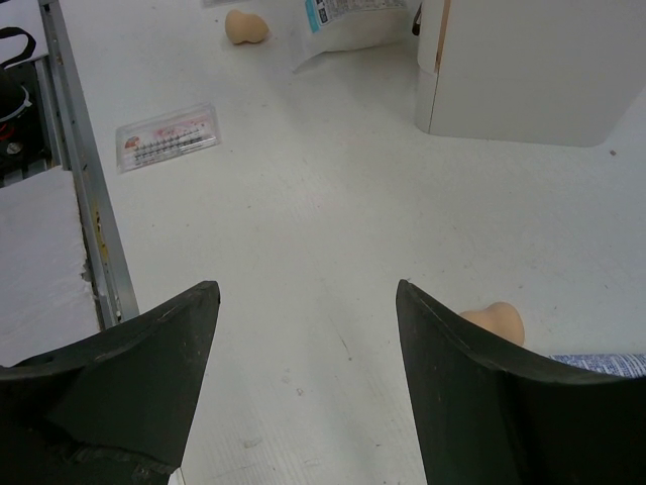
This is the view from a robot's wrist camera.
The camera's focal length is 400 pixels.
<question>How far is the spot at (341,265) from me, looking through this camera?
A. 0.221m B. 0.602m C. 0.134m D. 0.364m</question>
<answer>D. 0.364m</answer>
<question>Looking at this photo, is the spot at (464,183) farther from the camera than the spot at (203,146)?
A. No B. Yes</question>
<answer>A. No</answer>
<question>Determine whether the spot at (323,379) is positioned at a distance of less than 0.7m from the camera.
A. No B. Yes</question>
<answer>B. Yes</answer>
